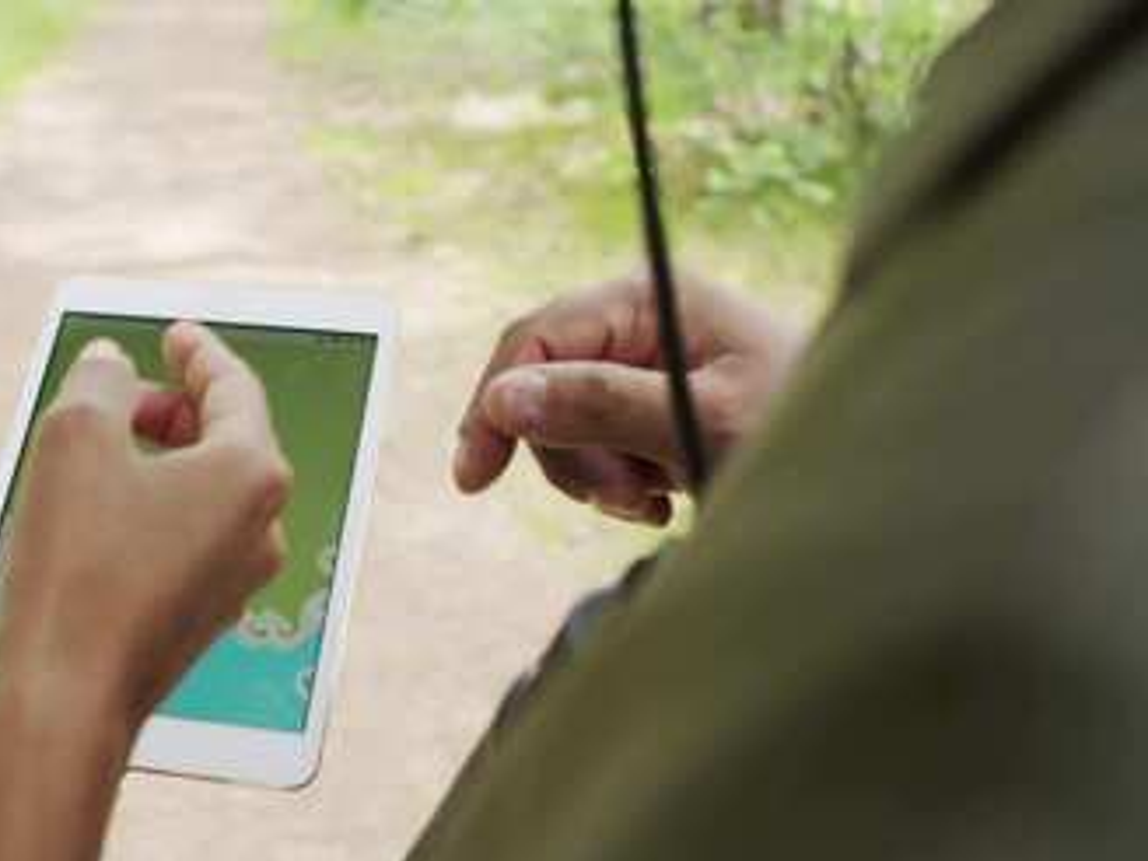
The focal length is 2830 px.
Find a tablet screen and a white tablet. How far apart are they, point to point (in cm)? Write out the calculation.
Tablet screen: pixel (309, 519), depth ~ 105.3 cm
White tablet: pixel (320, 519), depth ~ 105.1 cm
Gap across the image ~ 0.4 cm
Depth gap = 105.3 - 105.1 = 0.2 cm
Distance = sqrt(gap across the image**2 + depth gap**2) = sqrt(0.4**2 + 0.2**2) = 0.4 cm
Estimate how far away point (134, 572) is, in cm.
80.5
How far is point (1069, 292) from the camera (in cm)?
54.5
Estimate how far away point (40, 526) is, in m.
0.816
